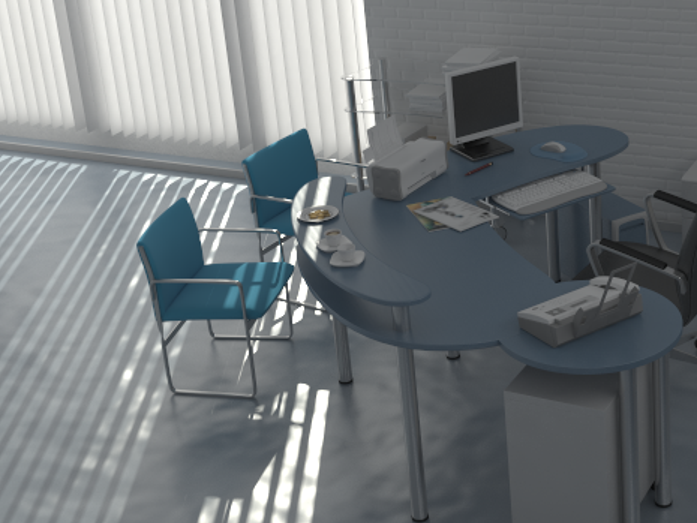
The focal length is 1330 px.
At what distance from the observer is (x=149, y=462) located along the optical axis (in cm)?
534

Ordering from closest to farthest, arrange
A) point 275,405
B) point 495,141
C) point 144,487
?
point 144,487, point 275,405, point 495,141

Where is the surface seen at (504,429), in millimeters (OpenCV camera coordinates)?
(615, 658, 5272)

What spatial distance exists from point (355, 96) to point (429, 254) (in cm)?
278

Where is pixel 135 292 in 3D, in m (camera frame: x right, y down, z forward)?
(-1.07, 0.15, 6.78)

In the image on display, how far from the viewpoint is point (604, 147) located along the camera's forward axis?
586 centimetres

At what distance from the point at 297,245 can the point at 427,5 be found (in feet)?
7.52

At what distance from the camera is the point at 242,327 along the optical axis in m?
6.31

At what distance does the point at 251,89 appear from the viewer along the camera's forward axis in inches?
312

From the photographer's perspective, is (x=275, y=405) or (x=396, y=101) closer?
(x=275, y=405)

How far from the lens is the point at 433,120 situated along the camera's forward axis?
7.28 meters

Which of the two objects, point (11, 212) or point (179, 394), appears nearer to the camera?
point (179, 394)

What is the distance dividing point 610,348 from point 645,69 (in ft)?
8.81

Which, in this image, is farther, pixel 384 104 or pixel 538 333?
pixel 384 104

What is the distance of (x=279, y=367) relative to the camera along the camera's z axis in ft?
19.4

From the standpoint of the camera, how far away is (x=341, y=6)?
7.36m

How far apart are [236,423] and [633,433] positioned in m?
1.86

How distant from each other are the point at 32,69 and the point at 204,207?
1845 mm

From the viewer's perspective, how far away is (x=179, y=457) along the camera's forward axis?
17.5ft

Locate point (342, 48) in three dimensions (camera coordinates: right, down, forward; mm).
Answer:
(-34, -1198, 7431)

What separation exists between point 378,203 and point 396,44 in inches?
75.7

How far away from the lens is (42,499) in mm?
5186

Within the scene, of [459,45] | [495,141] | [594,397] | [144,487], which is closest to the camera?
[594,397]
